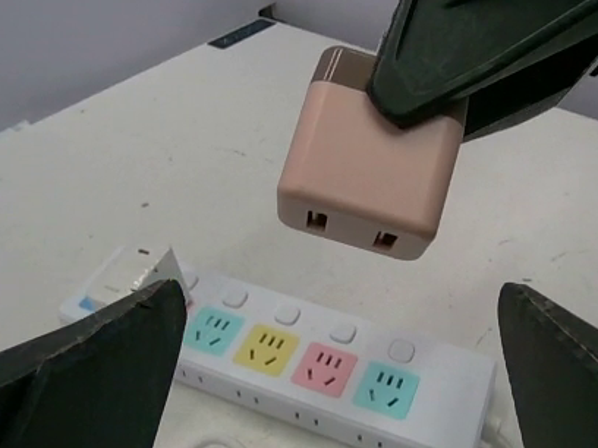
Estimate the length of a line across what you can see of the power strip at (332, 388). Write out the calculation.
True span ≈ 8.1 cm
Endpoints: (318, 434), (356, 317)
Apparent span = √((356 - 318)² + (434 - 317)²) = 123 px
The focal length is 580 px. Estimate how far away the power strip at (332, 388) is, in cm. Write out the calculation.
Depth = focal length × true span / apparent span = 580 × 8.1 / 123 = 38.2 cm
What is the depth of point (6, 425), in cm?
7.6
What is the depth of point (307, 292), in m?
0.46
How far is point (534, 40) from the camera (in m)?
0.14
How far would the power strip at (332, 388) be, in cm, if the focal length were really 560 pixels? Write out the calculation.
Depth = focal length × true span / apparent span = 560 × 8.1 / 123 = 36.9 cm
